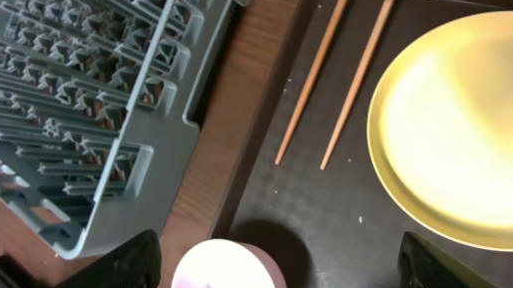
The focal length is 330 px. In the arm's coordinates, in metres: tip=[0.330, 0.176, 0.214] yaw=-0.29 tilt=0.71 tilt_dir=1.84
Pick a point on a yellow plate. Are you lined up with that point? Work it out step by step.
Yellow plate: pixel (483, 119)
Where the gripper would land, going straight down: (378, 214)
Gap right in the image ≈ 0.087 m
Gap up in the image ≈ 0.079 m
Image right, in the arm's axes = (cos(yaw), sin(yaw)) = (cos(-0.29), sin(-0.29)) = (0.958, -0.286)
Image up, in the arm's axes = (-sin(yaw), cos(yaw)) = (0.286, 0.958)
Move = gap right × image right + gap up × image up = 0.087 × (0.958, -0.286) + 0.079 × (0.286, 0.958) = (0.106, 0.051) m
Target = tip + move = (0.330, 0.176) + (0.106, 0.051) = (0.436, 0.227) m
Distance to move = √(0.106² + 0.051²) = 0.118 m
Lined up (within 0.02 m)? 0.118 ≥ 0.02, so no
